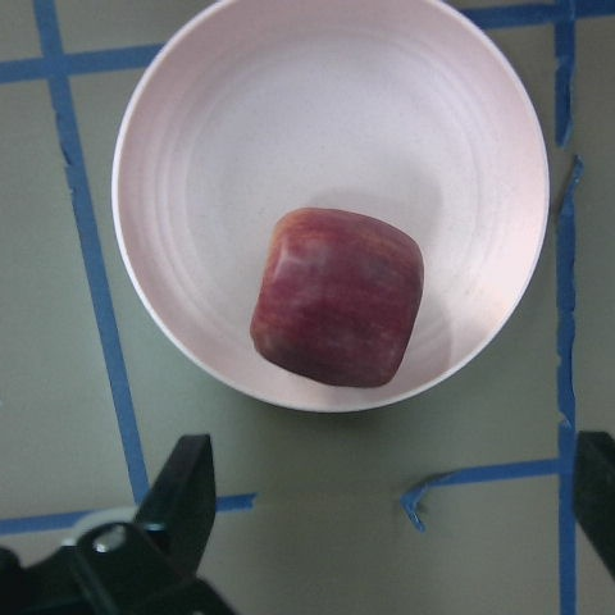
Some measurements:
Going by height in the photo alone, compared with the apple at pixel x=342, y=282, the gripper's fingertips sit lower.
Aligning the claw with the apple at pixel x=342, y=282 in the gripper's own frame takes 15 mm to the left and 32 mm up.
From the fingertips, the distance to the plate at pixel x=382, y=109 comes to 177 mm.
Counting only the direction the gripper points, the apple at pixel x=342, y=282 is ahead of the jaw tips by 77 mm.
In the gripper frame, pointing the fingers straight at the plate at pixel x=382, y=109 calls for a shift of 1 mm to the right and 103 mm up.
